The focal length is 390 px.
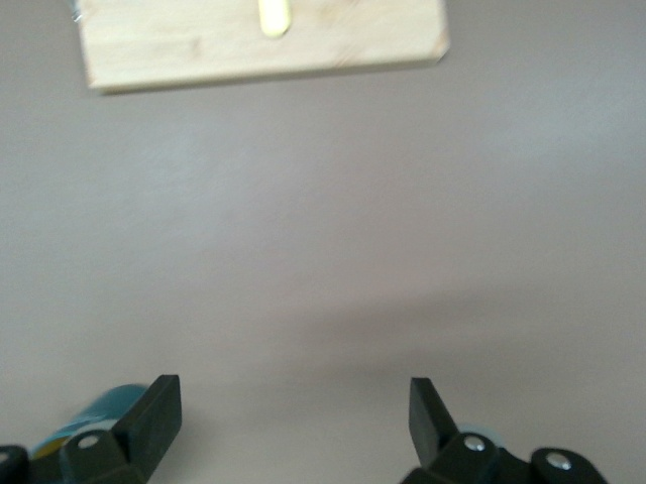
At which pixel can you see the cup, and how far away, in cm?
[104,400], 36.5 cm

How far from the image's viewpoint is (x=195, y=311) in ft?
1.25

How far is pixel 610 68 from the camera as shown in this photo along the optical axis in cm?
40.2

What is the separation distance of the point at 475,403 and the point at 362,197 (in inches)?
9.55

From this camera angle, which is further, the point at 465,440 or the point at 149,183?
the point at 149,183

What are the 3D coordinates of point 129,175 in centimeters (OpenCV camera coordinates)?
(-18.8, -6.5, 37.3)

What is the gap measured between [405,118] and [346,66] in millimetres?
76

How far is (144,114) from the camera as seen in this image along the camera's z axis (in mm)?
373

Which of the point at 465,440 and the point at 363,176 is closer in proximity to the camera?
the point at 465,440

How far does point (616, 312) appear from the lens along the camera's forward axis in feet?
1.34

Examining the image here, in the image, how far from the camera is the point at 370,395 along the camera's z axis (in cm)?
39.2

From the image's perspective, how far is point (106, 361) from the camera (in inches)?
14.75

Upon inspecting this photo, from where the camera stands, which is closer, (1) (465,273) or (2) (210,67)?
(2) (210,67)

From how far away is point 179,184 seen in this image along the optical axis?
376 millimetres

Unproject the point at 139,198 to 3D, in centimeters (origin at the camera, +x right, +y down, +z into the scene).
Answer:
(-17.9, -4.4, 37.4)

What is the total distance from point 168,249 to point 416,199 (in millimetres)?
249

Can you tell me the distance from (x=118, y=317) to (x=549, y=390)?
17.45 inches

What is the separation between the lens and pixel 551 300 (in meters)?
0.40
